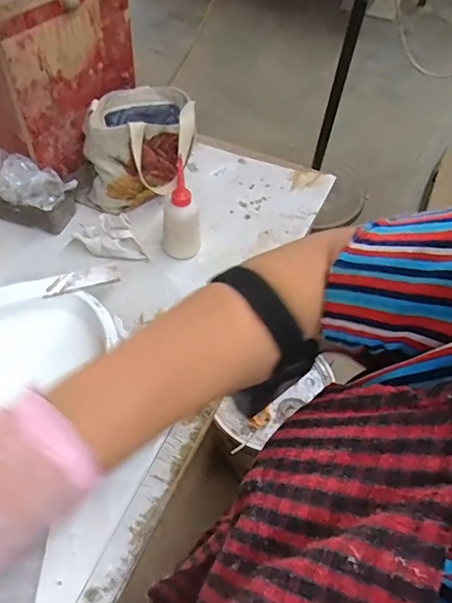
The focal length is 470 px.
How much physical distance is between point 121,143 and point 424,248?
0.608 m

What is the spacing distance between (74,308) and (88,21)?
1.488 ft

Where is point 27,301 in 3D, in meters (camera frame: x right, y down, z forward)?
(-0.271, 0.000, 0.626)

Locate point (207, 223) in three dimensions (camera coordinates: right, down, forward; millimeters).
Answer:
(-34, -135, 824)

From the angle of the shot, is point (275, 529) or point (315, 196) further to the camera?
point (315, 196)

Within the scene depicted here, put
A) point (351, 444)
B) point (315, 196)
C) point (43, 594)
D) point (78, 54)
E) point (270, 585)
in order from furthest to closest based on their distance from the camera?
1. point (315, 196)
2. point (78, 54)
3. point (43, 594)
4. point (351, 444)
5. point (270, 585)

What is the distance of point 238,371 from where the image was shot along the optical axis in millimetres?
280

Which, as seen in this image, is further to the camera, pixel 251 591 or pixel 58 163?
pixel 58 163

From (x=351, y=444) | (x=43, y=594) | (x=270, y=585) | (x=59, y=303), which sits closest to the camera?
(x=270, y=585)

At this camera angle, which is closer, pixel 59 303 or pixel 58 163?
pixel 59 303

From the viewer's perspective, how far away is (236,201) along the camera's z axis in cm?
87.6

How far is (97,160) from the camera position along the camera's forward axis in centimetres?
76.2

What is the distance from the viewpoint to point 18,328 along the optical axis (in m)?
0.622

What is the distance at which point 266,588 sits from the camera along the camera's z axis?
193mm

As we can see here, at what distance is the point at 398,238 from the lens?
0.844ft

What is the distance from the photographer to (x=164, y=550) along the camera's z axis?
1169 millimetres

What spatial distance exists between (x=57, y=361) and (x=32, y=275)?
191mm

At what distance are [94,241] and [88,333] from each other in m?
0.180

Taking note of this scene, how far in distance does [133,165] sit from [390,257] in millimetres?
608

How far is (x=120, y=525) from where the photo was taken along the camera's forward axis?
53.8cm

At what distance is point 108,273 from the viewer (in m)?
0.631

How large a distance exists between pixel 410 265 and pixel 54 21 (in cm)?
68.5

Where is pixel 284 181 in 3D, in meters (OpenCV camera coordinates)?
(0.111, -0.227, 0.907)
